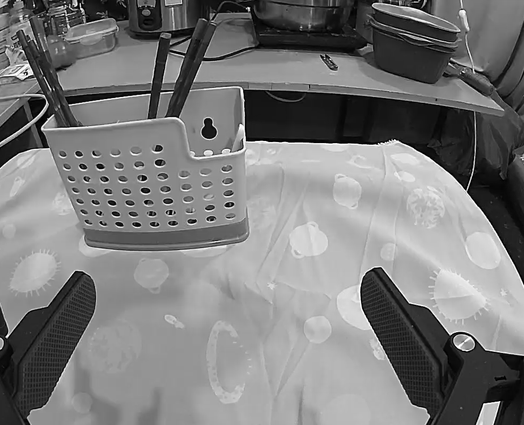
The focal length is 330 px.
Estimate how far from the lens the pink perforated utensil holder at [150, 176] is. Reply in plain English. Somewhere near 27.7 cm.
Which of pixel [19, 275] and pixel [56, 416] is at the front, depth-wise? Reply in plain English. Pixel [56, 416] is nearer the lens.
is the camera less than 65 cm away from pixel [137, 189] yep
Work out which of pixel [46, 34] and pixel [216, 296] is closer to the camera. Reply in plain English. Pixel [216, 296] is in front.
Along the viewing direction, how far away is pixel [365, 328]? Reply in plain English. I'd say 27.1 cm.
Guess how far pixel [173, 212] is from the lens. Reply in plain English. It's 31.1 cm away.
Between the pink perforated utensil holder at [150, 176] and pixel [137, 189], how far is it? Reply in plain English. They're about 2.1 cm apart.
